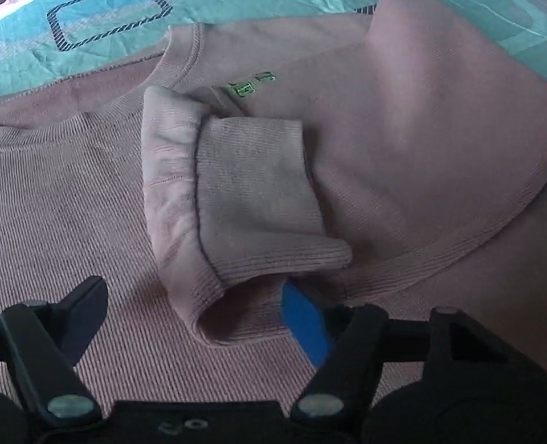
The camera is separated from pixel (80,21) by 12.5 inches.
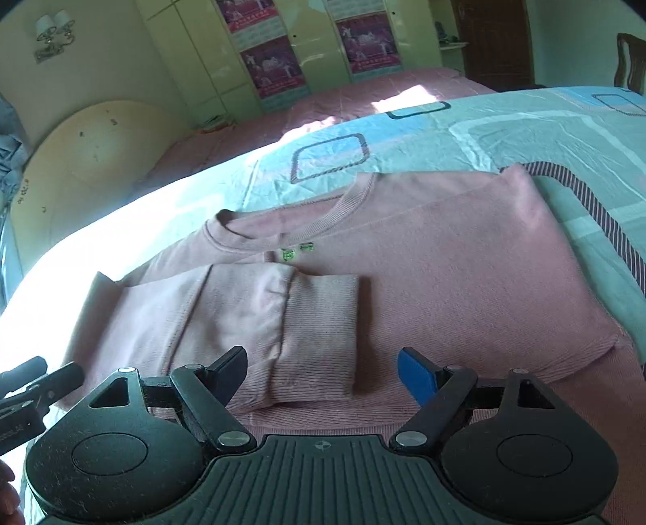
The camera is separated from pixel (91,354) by 10.5 inches.
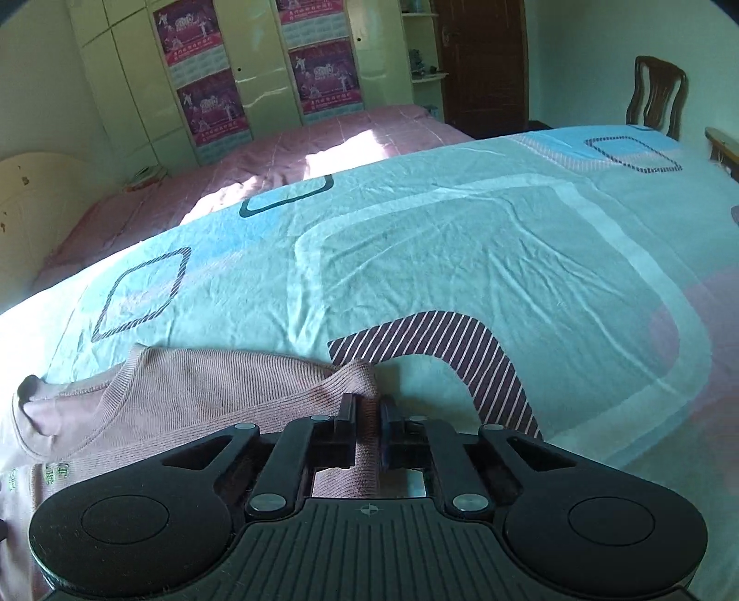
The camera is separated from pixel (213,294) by 9.7 inches.
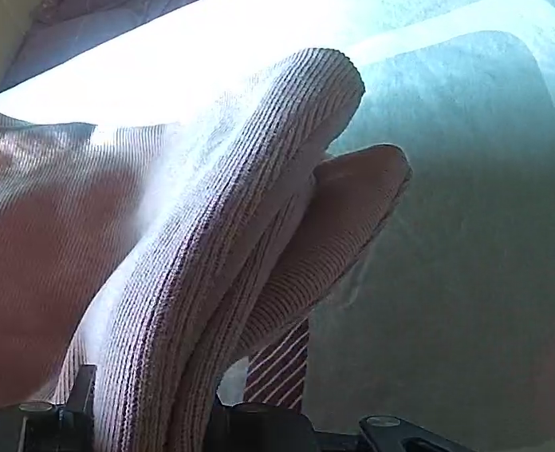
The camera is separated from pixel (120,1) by 51.6 inches.
